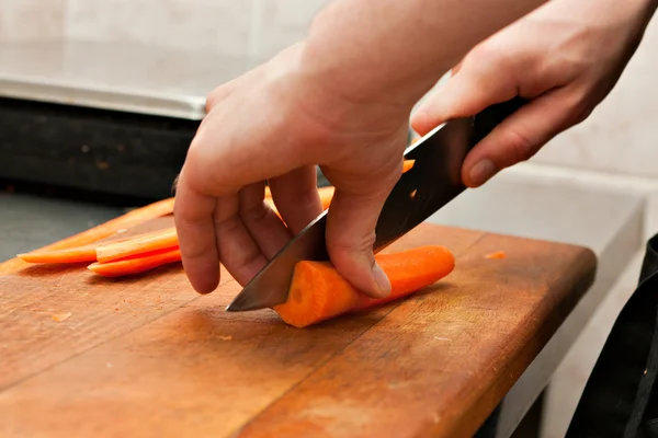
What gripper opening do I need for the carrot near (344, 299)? 28 millimeters.
